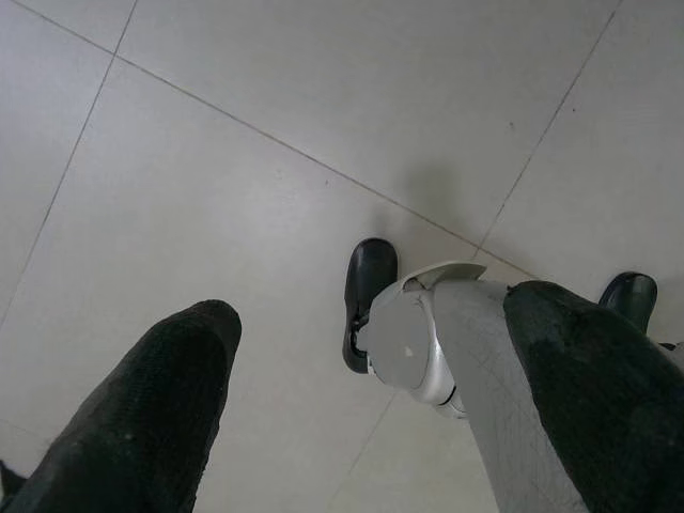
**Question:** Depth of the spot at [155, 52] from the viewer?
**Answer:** roughly 568 millimeters

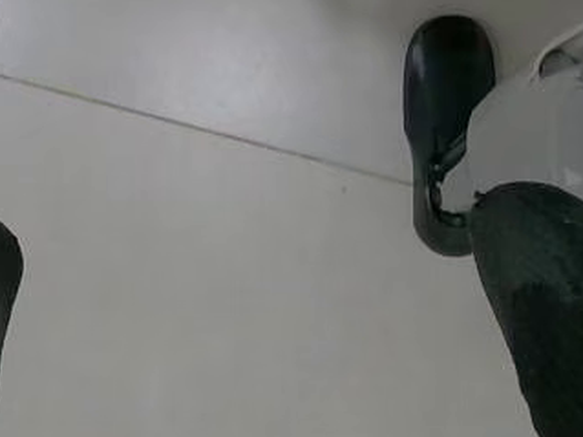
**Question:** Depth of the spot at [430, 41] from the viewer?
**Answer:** roughly 543 millimeters

